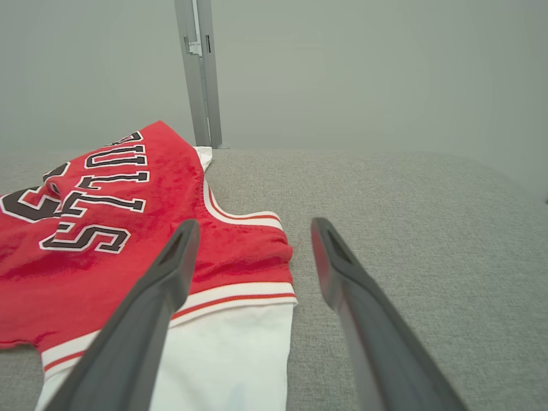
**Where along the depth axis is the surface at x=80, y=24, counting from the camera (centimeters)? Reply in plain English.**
Roughly 57.0 centimeters.

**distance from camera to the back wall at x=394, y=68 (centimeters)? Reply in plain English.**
I'd estimate 66.0 centimeters.

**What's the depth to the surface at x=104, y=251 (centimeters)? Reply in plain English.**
Approximately 21.8 centimeters.

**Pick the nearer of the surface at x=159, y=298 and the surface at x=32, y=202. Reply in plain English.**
The surface at x=159, y=298 is closer.

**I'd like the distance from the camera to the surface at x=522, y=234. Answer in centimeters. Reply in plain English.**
Roughly 28.8 centimeters from the viewpoint.

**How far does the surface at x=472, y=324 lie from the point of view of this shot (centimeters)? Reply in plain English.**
20.0 centimeters, roughly.

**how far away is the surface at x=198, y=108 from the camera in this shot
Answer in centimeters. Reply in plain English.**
Looks like 69.5 centimeters.

